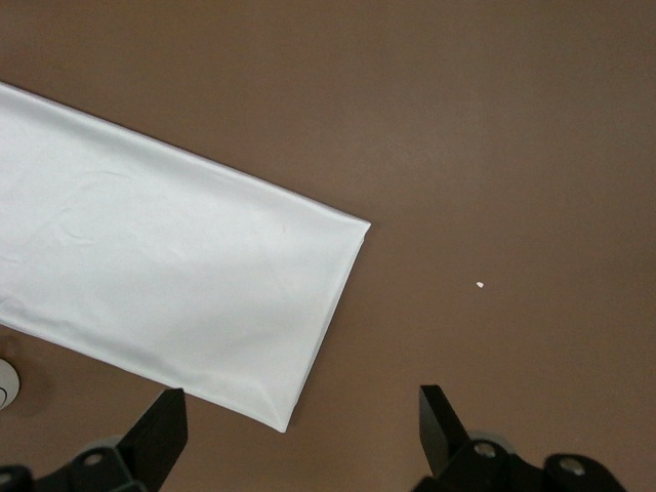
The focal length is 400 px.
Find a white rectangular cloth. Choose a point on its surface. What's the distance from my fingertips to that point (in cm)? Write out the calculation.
Where the fingertips would meet: pixel (304, 392), depth ~ 16.4 cm
White rectangular cloth: pixel (156, 260), depth ~ 59.8 cm
Forward = object depth - fingertip depth = 59.8 - 16.4 = 43.4 cm
Right of the fingertips ~ -25.2 cm
Down from the fingertips ~ -4.0 cm
Distance = sqrt(forward**2 + right**2 + down**2) = sqrt(43.4**2 + (-25.2)**2 + (-4.0)**2) = 50.3 cm
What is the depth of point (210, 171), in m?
0.579
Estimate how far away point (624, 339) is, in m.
0.598
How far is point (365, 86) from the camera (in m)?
0.566
